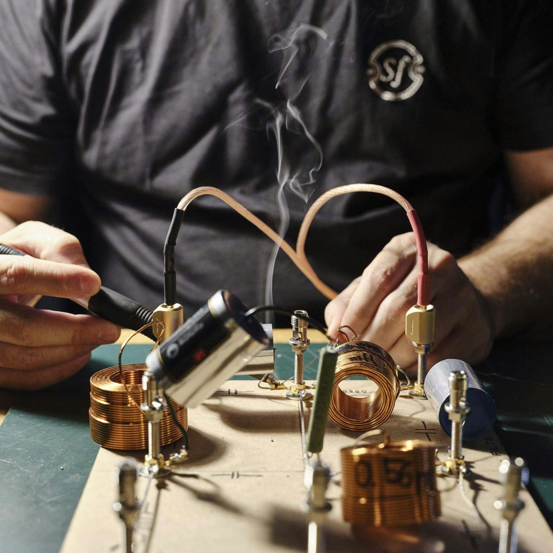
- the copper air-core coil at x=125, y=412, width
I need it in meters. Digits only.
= 0.054
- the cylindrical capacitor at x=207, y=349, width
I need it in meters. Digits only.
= 0.037
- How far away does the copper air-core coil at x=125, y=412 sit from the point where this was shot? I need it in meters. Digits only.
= 0.526
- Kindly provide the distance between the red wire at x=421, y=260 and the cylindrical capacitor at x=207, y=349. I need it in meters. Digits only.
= 0.172
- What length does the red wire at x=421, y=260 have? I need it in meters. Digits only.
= 0.061
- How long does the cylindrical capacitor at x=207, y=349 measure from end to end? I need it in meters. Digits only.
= 0.060
